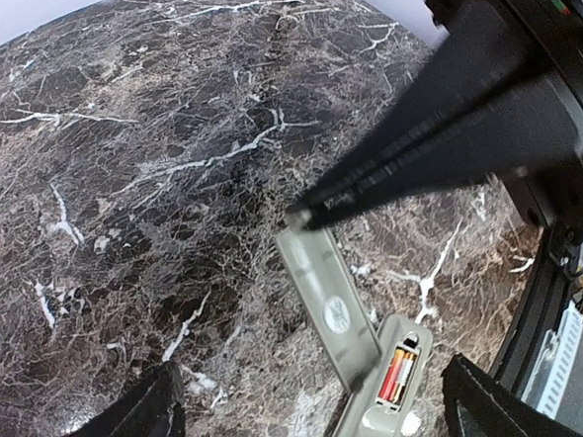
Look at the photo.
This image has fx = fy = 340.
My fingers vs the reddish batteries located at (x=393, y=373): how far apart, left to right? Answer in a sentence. The left-right offset of the reddish batteries located at (x=393, y=373) with respect to the end effector is 6.4 centimeters to the right.
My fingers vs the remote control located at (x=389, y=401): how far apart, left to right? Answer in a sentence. The left-right offset of the remote control located at (x=389, y=401) with respect to the end effector is 5.9 centimeters to the right.
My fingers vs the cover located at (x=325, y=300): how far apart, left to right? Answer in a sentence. The left-right offset of the cover located at (x=325, y=300) with respect to the end effector is 0.3 centimeters to the right.
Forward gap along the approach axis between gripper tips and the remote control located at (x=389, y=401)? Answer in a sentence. Depth-wise, along the approach, the remote control located at (x=389, y=401) lies in front of the fingers by 7.7 centimeters.
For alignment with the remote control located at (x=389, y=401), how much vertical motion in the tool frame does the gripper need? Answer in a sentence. In the wrist camera image, the vertical offset of the remote control located at (x=389, y=401) from the gripper's pointing line is 14.0 centimeters down.
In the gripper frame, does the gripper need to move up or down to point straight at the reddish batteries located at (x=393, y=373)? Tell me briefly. The gripper should go down.
